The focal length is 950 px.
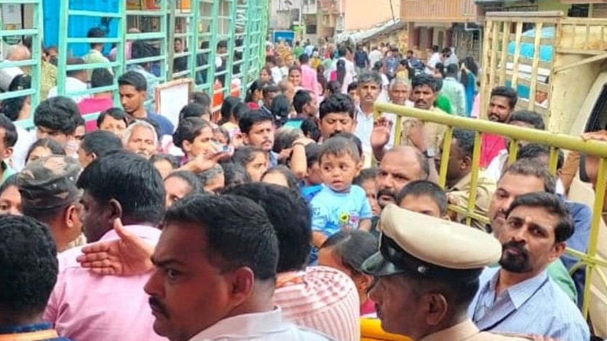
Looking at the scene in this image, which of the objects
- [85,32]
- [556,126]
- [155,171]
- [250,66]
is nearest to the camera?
[155,171]

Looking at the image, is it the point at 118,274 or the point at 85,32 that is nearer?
the point at 118,274

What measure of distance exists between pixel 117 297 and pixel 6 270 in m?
0.59

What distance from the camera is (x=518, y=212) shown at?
3.40m

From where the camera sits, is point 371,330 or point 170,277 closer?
point 170,277

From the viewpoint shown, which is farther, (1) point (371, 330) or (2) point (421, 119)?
(2) point (421, 119)

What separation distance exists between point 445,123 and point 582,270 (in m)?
0.97

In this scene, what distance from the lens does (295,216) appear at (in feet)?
9.26

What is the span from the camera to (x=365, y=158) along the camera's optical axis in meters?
7.28

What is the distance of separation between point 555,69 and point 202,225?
6237 millimetres

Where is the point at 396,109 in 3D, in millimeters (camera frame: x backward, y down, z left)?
(-5480, -345, -524)

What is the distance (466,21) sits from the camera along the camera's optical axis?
40720 mm

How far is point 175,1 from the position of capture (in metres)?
12.1

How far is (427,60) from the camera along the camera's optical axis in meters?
32.9

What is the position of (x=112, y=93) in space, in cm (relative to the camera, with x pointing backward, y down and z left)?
(-913, -74, 185)

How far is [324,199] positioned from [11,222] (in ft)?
11.2

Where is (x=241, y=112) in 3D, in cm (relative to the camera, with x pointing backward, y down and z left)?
(-793, -48, 52)

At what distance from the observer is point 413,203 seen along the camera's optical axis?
4213 millimetres

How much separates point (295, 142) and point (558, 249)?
390 cm

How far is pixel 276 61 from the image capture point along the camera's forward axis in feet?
71.6

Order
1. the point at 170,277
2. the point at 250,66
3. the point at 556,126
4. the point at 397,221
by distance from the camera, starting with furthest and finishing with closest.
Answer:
the point at 250,66
the point at 556,126
the point at 397,221
the point at 170,277

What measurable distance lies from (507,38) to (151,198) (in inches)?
282

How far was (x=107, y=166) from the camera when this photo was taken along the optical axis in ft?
10.2
